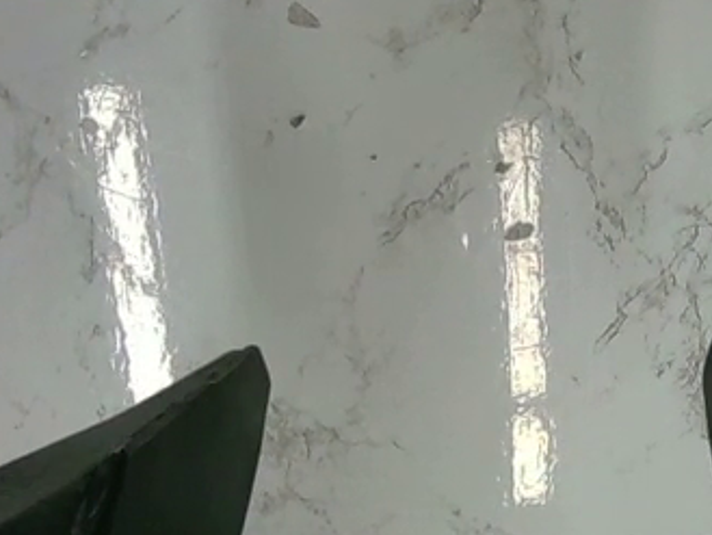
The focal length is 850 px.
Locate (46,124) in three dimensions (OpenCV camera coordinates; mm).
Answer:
(-94, -44, 279)

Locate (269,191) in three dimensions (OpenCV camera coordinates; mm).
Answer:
(-28, -25, 290)

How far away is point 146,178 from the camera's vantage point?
28.6 centimetres

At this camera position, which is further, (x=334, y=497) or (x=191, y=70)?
(x=334, y=497)

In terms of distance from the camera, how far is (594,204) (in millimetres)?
303

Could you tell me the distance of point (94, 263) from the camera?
0.950ft

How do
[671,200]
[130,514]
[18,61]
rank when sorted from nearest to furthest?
[130,514] → [18,61] → [671,200]

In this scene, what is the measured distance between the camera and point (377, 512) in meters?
0.319

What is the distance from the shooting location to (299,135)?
0.287 meters

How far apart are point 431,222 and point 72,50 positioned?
12.6 cm

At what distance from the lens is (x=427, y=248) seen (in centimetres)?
30.0

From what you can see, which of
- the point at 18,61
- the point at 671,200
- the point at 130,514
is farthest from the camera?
the point at 671,200

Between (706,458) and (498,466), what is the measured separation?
8.9cm

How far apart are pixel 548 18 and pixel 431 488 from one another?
0.177 meters

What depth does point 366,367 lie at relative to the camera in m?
0.307

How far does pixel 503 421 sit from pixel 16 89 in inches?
7.79

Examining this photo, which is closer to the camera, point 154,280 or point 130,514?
point 130,514

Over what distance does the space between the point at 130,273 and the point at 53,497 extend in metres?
0.210

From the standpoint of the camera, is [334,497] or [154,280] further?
[334,497]

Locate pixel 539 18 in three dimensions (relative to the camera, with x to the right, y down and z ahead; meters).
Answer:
(0.064, -0.086, 0.287)

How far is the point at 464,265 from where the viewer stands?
0.992 feet

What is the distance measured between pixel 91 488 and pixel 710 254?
0.904 feet

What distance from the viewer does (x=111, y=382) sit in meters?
0.298
